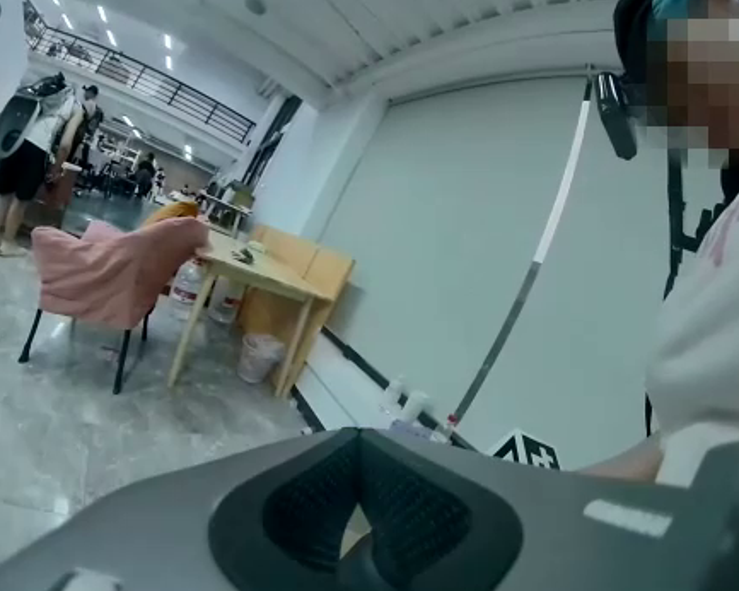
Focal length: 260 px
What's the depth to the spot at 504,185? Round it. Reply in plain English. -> Measured from the camera, the spot at 504,185 is 1.2 meters away.
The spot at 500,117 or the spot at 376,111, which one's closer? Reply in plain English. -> In this photo, of the spot at 376,111 and the spot at 500,117, the one closer to the camera is the spot at 500,117.
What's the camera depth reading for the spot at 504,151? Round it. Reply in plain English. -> The depth of the spot at 504,151 is 1.3 meters.
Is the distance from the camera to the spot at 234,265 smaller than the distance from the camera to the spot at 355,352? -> yep
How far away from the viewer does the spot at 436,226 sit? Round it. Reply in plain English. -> In camera coordinates, the spot at 436,226 has a depth of 1.4 meters.
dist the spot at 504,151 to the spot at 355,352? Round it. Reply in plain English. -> The estimated distance from the spot at 355,352 to the spot at 504,151 is 1.5 meters.
